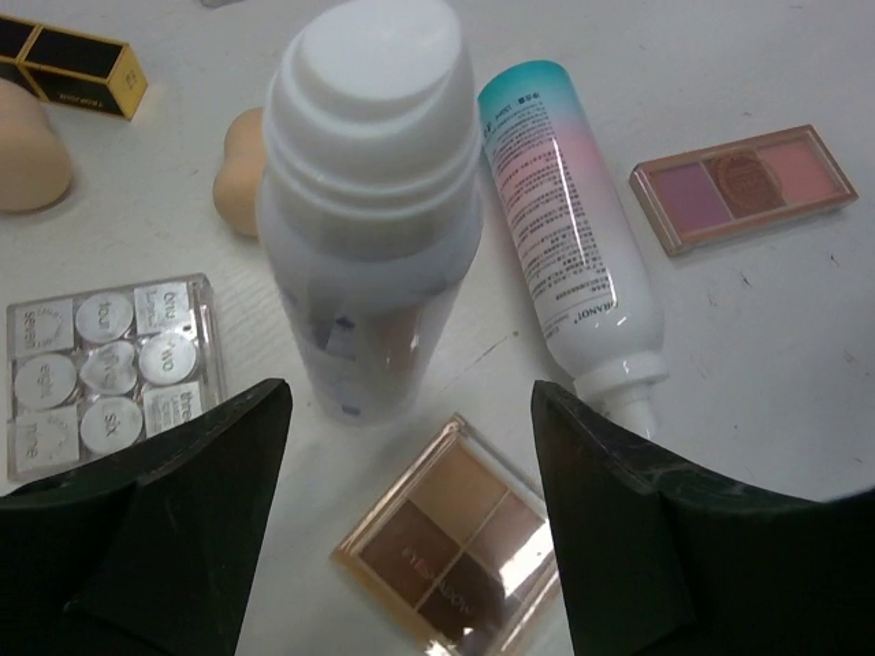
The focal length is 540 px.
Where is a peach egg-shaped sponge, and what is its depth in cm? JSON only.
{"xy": [34, 157], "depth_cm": 19.9}
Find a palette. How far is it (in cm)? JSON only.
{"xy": [728, 190], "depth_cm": 25.5}
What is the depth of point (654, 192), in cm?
25.0
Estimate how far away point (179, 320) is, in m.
0.199
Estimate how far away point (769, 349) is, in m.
0.237
